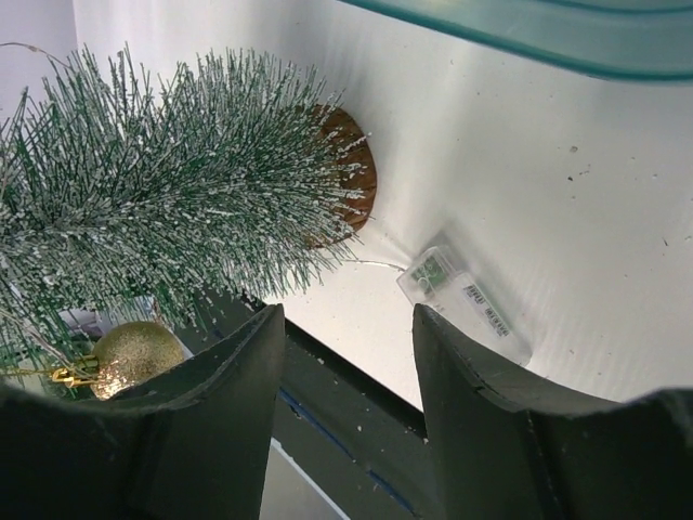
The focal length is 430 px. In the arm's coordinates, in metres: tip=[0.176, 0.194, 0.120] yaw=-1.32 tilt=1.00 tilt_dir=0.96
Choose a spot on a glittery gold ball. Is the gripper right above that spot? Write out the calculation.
Glittery gold ball: pixel (138, 351)
Spot straight below the gripper: (492, 267)
Gap right in the image ≈ -0.075 m
Gap up in the image ≈ -0.023 m
Image right, in the arm's axes = (cos(yaw), sin(yaw)) = (cos(-1.32), sin(-1.32)) = (0.248, -0.969)
Image up, in the arm's axes = (-sin(yaw), cos(yaw)) = (0.969, 0.248)
Move = gap right · image right + gap up · image up = -0.075 · (0.248, -0.969) + (-0.023) · (0.969, 0.248) = (-0.041, 0.067) m
Target = tip + move = (0.176, 0.194) + (-0.041, 0.067) = (0.135, 0.261) m
Length of the move = √((-0.041)² + 0.067²) = 0.079 m
Lined up (within 0.02 m)? 0.079 ≥ 0.02, so no
